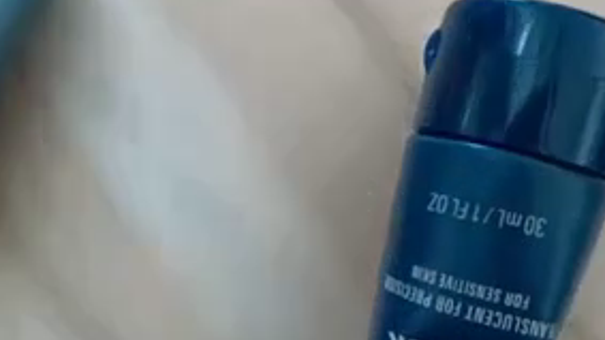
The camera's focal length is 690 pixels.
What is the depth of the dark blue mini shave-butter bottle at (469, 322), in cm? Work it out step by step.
Actual span: about 2.3 cm
Opposite edges: (376, 304), (554, 339)
Apparent span = sqrt((554 - 376)^2 + (339 - 304)^2) = 181 px
Depth = focal length * actual span / apparent span = 690 * 2.3 / 181 = 8.8 cm
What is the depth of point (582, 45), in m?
0.081
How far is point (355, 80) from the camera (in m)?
0.117
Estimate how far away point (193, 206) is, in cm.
11.5
